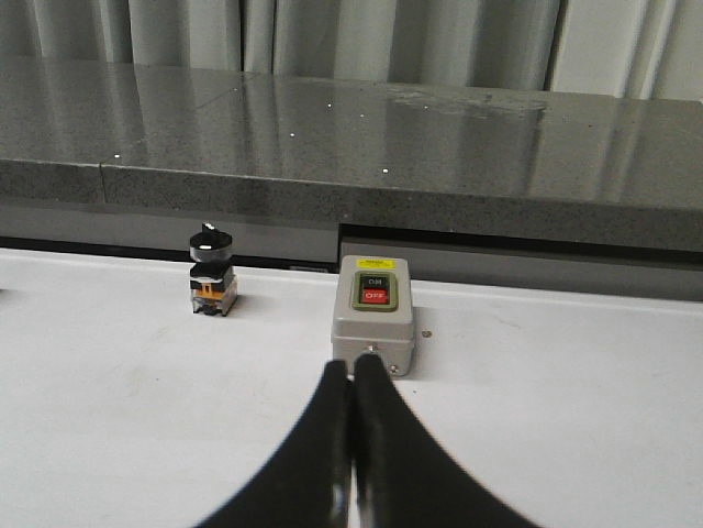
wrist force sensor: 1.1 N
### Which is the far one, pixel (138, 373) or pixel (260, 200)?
pixel (260, 200)

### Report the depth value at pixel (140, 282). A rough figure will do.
approx. 50 cm

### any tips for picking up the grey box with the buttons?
grip it by the sides, keep off the buttons

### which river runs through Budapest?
The Danube runs through Budapest.

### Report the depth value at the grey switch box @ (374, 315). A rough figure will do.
approx. 38 cm

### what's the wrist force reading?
1.1 N

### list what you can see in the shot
grey on/off switch box, black rotary-knob part, white table, dark stone ledge, dark gripper fingers

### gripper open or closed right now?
It looks closed, with the fingertips together or nearly so.

